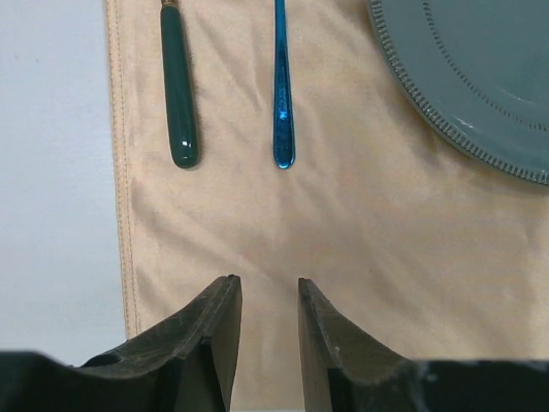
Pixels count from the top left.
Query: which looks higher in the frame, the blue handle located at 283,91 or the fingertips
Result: The blue handle located at 283,91
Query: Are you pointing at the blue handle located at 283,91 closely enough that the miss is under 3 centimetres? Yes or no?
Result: Yes
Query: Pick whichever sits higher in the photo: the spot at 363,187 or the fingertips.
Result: The spot at 363,187
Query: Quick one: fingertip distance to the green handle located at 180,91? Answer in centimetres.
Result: Approx. 11.7 centimetres
